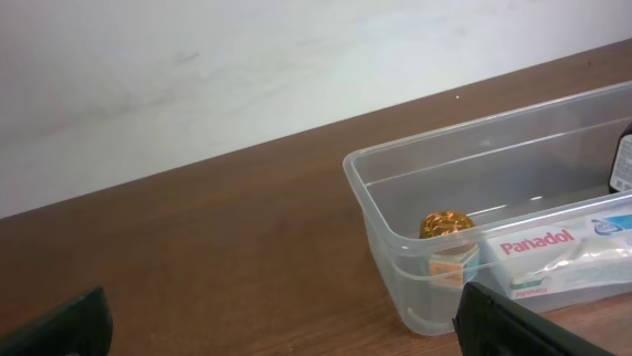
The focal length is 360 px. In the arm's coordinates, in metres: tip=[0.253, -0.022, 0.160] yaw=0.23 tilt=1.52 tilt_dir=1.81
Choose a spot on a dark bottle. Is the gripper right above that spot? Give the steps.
Dark bottle: pixel (621, 171)
Where the gripper would land: below the picture
Gap right in the picture ~ 0.268 m
Gap up in the picture ~ 0.206 m
Picture right, in the arm's axes = (cos(yaw), sin(yaw)) = (cos(0.23), sin(0.23)) = (0.974, 0.228)
Picture up, in the arm's axes = (-sin(yaw), cos(yaw)) = (-0.228, 0.974)
Move = gap right * picture right + gap up * picture up = 0.268 * (0.974, 0.228) + 0.206 * (-0.228, 0.974) = (0.214, 0.262) m
Target = tip + move = (0.253, -0.022) + (0.214, 0.262) = (0.467, 0.240) m
Length of the move = sqrt(0.214**2 + 0.262**2) = 0.338 m
Lined up (within 0.02 m)? 0.338 >= 0.02, so no
